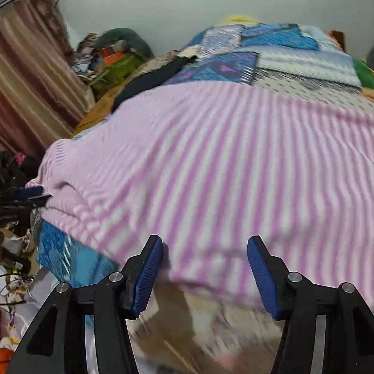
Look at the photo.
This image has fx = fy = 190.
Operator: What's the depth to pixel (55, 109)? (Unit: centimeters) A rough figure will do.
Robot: 140 cm
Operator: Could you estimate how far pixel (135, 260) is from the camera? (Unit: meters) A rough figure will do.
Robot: 0.09 m
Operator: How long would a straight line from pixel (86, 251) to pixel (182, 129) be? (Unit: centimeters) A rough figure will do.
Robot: 15 cm
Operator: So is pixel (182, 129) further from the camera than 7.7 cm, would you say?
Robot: Yes
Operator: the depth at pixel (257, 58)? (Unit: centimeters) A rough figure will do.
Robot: 33 cm
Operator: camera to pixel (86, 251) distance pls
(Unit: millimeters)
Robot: 136 mm
